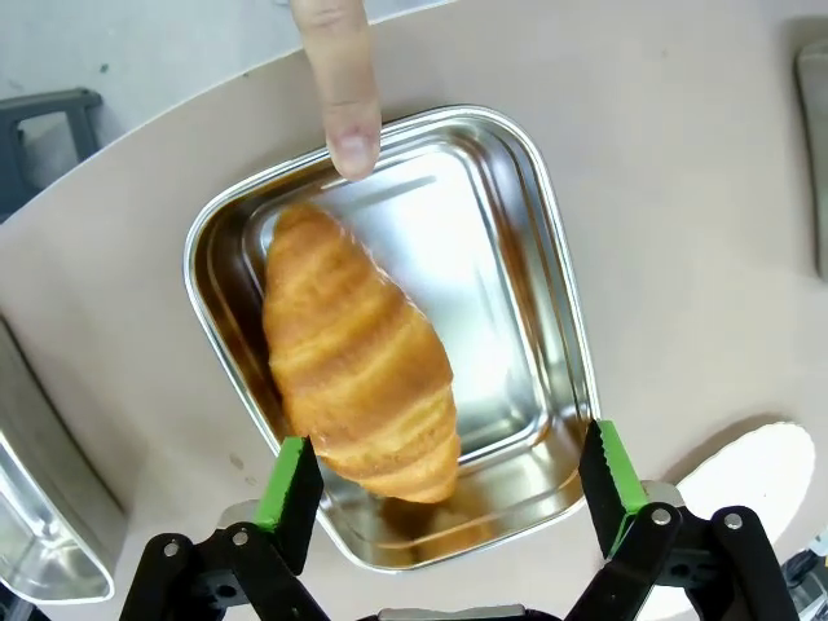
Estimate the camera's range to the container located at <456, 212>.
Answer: roughly 20.3 cm
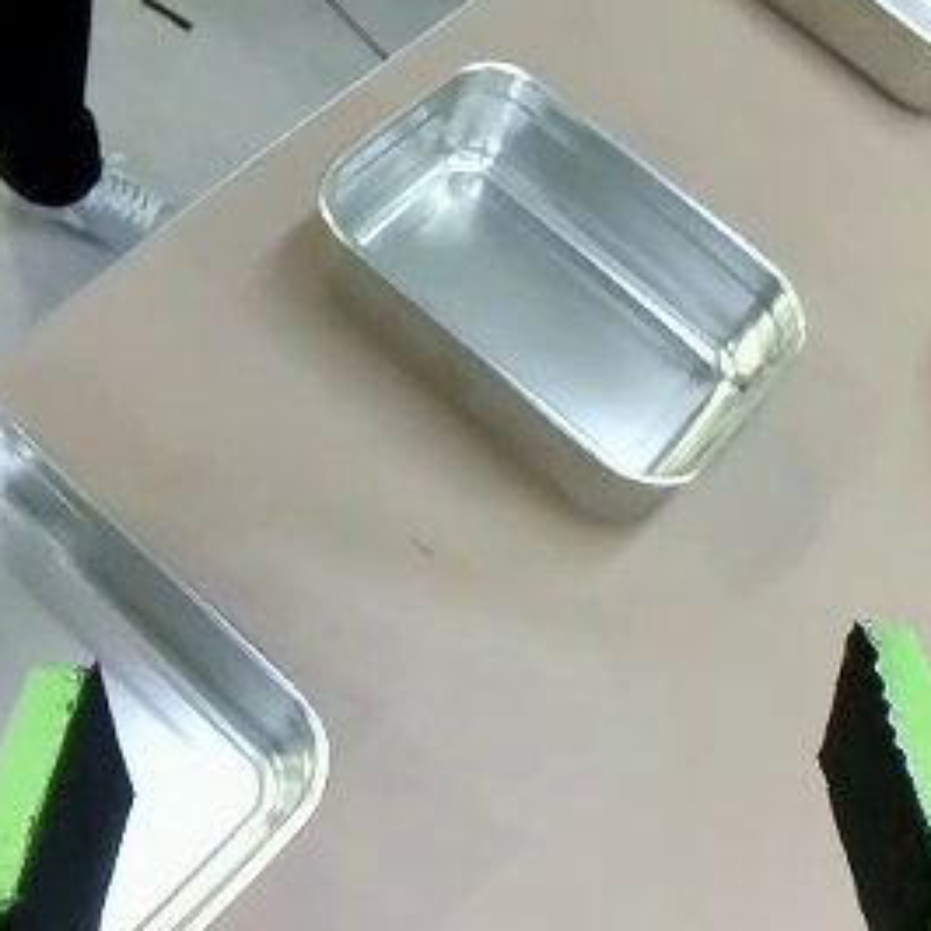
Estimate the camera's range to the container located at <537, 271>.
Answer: roughly 55.2 cm
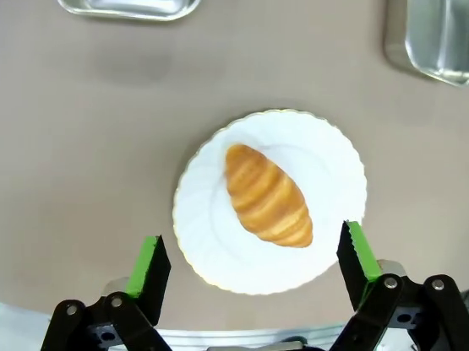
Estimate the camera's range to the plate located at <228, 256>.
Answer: roughly 33.8 cm
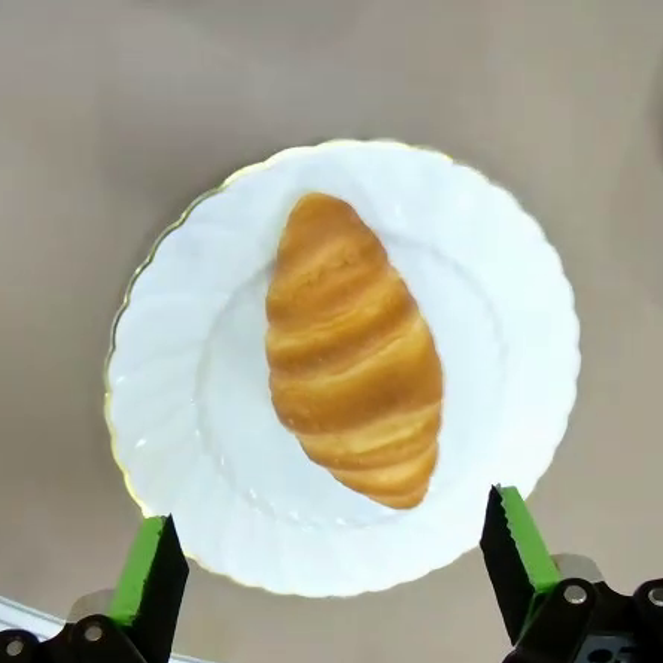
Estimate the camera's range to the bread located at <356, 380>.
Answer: roughly 19.8 cm
